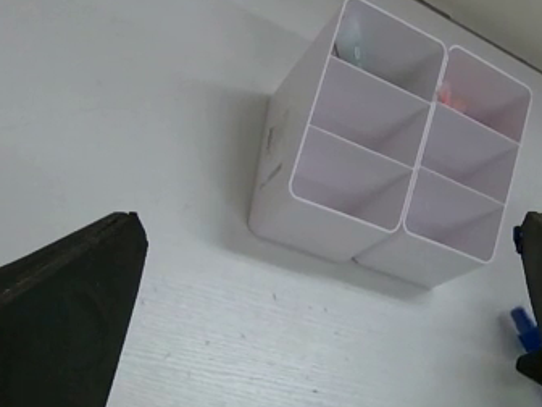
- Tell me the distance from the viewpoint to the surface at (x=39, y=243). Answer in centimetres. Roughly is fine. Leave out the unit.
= 42
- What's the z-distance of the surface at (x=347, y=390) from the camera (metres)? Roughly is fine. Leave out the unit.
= 0.48
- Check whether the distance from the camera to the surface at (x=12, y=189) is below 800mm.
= Yes.
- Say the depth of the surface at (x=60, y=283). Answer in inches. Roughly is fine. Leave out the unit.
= 5
